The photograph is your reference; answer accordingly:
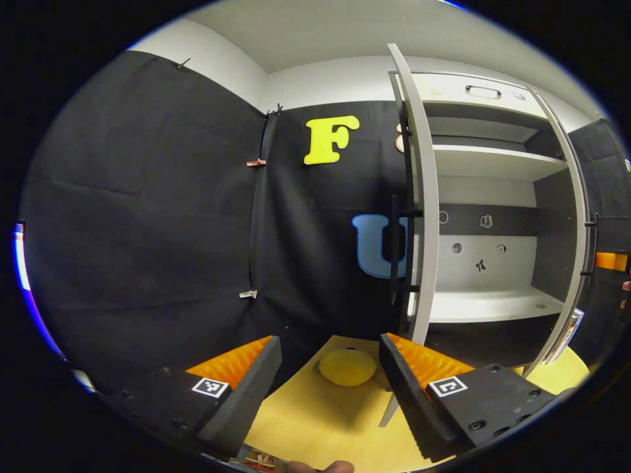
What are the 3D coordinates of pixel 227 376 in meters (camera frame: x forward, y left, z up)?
(0.079, 0.048, -0.082)

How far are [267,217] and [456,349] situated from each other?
1037mm

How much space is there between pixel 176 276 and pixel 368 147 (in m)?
1.029

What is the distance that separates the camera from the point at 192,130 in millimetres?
633

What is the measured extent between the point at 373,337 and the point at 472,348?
1.780 feet

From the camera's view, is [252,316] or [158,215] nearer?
[158,215]

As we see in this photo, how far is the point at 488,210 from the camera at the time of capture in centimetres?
54.1

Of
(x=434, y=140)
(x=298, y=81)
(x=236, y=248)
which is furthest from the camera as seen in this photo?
(x=298, y=81)

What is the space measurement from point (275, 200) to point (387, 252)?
612 millimetres

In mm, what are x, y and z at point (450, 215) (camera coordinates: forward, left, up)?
(606, -457, 82)

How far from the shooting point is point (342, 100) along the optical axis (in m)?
0.949

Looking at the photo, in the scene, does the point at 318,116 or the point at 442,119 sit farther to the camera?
the point at 318,116

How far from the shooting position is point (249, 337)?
90.3cm

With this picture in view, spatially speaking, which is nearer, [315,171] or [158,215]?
[158,215]

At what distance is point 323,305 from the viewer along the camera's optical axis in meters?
0.999

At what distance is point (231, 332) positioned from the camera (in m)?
0.805

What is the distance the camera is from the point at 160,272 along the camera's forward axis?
55.4 centimetres

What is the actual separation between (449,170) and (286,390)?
37.83 inches

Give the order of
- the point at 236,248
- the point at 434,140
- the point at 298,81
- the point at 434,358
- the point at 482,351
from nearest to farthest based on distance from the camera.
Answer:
the point at 434,358 < the point at 482,351 < the point at 434,140 < the point at 236,248 < the point at 298,81

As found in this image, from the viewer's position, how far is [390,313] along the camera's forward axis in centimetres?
89.3

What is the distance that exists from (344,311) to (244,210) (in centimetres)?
73.4

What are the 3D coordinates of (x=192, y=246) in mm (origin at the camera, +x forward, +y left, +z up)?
(687, 460, -41)

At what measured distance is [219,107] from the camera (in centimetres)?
73.2
